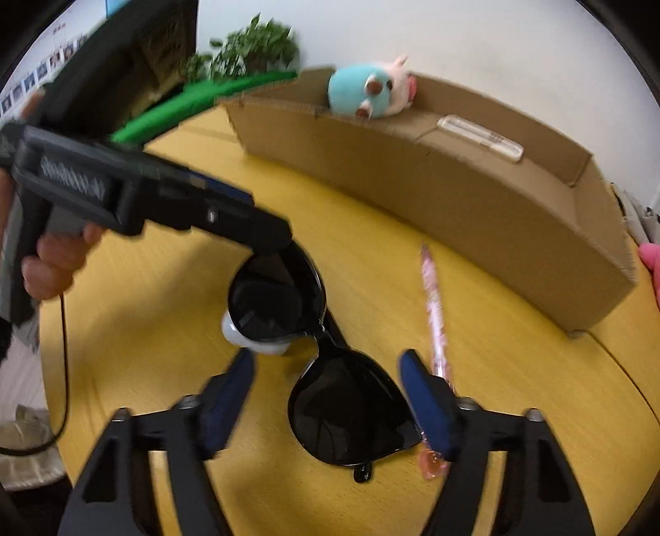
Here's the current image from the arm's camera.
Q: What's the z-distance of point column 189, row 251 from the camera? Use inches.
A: Its depth is about 7.9 in.
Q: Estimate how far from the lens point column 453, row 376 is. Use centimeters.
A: 13.1 cm from the camera.
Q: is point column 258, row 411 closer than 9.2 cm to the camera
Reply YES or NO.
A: NO
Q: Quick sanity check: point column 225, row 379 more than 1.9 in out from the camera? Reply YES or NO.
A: YES
